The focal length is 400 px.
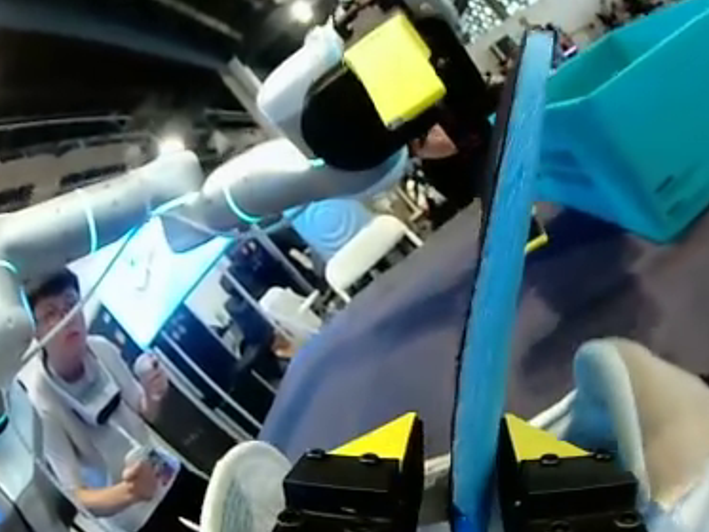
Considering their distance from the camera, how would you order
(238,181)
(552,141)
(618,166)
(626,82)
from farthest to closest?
(238,181)
(552,141)
(618,166)
(626,82)

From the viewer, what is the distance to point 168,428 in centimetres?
273.8

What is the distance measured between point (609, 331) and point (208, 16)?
6806mm

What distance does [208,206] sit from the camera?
58.6 centimetres

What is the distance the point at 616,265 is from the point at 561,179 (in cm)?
14.6

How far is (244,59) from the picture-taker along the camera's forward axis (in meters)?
6.329

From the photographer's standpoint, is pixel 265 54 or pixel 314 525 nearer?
pixel 314 525

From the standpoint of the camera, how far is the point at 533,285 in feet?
1.221

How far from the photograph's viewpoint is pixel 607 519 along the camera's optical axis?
0.183 feet

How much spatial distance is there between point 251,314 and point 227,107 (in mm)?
4917

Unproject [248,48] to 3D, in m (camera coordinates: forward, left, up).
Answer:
(6.203, 2.108, 3.745)

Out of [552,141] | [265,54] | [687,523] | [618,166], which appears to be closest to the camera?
[687,523]

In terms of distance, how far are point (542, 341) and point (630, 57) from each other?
1.752ft

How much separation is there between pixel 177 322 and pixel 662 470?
3.200 meters

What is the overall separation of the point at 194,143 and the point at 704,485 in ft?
25.293

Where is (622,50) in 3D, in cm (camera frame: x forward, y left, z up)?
(48.1, -41.6, 37.0)

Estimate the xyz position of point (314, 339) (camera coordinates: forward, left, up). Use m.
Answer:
(0.962, 0.101, -0.175)

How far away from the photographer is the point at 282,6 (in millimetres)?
5782

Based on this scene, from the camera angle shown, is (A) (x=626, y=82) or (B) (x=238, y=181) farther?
(B) (x=238, y=181)

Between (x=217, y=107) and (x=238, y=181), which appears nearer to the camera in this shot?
(x=238, y=181)

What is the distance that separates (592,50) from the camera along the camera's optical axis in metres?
0.500

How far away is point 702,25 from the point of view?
18.4 centimetres

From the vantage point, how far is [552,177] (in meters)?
0.421
